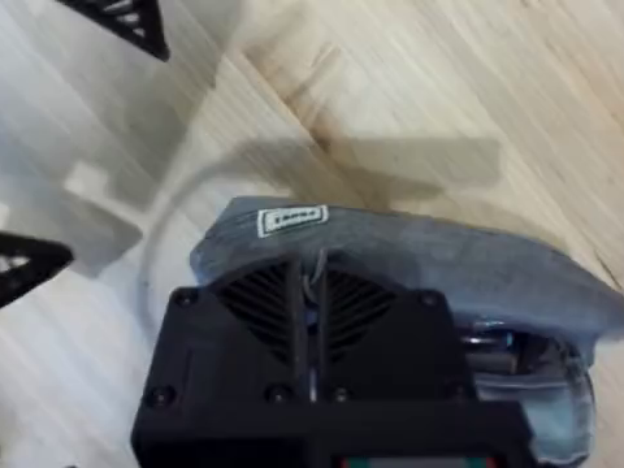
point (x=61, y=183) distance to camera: 0.288 m.
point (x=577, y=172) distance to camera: 0.294 m.
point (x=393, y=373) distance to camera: 0.122 m.
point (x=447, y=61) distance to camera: 0.283 m.
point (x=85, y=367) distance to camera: 0.306 m.
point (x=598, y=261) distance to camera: 0.303 m.
